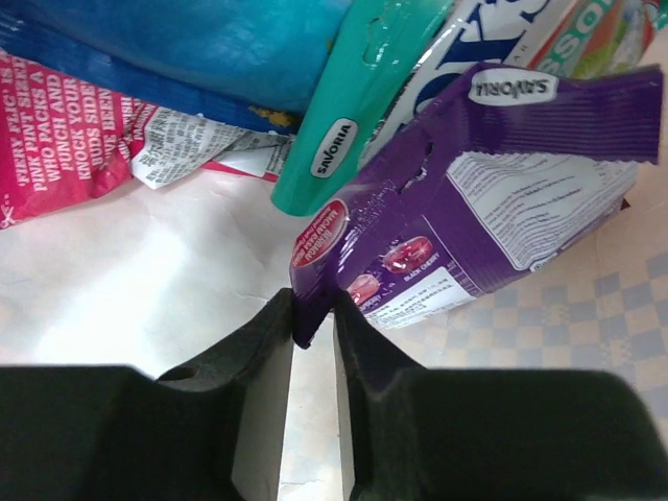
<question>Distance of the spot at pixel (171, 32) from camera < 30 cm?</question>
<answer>Yes</answer>
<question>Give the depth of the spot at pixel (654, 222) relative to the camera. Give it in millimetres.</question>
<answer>175 mm</answer>
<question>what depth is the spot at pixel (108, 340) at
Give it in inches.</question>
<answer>6.2 in</answer>
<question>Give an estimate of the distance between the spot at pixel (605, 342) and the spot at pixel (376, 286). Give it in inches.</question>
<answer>3.9 in</answer>
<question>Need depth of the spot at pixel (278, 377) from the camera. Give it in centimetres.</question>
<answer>9.9 cm</answer>
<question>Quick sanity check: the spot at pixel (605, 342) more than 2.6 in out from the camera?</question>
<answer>Yes</answer>
